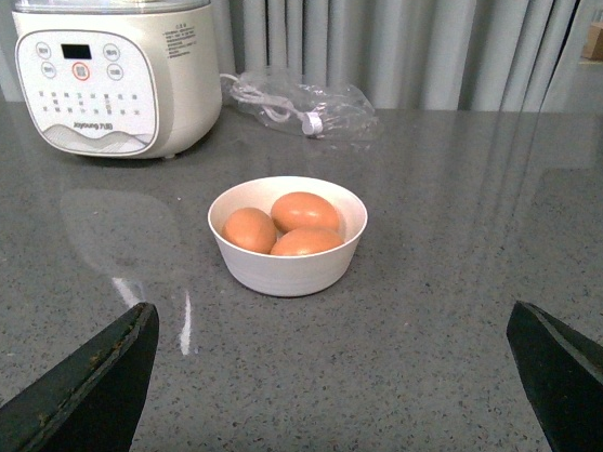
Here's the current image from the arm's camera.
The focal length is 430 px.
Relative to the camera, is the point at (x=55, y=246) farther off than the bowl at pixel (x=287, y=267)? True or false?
True

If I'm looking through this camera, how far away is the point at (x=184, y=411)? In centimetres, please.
Roughly 23 centimetres.

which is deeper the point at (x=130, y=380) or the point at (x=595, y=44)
Looks like the point at (x=595, y=44).

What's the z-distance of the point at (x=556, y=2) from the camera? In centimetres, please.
Around 62 centimetres.

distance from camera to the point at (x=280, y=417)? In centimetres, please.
I'd estimate 23 centimetres.

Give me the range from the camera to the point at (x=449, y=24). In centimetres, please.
Roughly 66 centimetres.

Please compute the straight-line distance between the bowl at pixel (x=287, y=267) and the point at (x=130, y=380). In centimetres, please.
The distance is about 20 centimetres.

